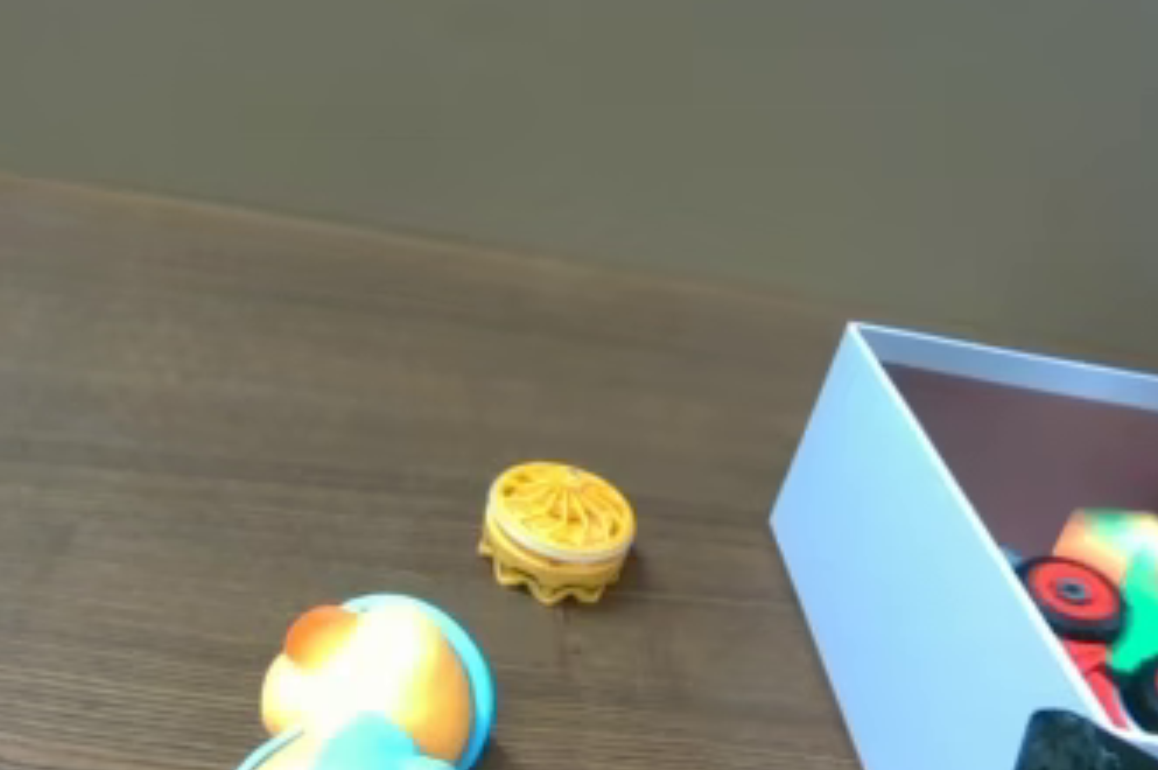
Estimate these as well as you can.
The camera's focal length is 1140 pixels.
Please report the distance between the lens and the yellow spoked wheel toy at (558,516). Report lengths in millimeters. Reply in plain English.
The camera is separated from the yellow spoked wheel toy at (558,516) by 384mm.

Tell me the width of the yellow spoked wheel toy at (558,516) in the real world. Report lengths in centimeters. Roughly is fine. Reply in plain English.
The yellow spoked wheel toy at (558,516) is approximately 5cm in width.

